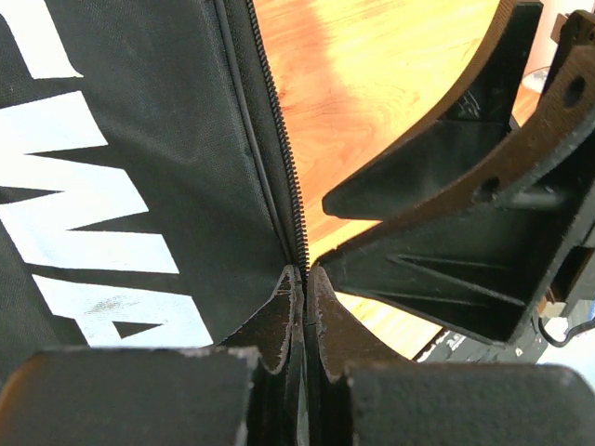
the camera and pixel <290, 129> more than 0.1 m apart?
yes
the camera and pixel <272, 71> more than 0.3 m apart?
no
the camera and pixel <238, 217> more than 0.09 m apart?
yes
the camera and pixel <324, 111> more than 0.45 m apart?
no
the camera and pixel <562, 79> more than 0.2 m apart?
no
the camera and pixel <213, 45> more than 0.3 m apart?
no
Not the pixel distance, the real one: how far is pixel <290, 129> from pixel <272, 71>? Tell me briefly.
Around 0.031 m, point to point.
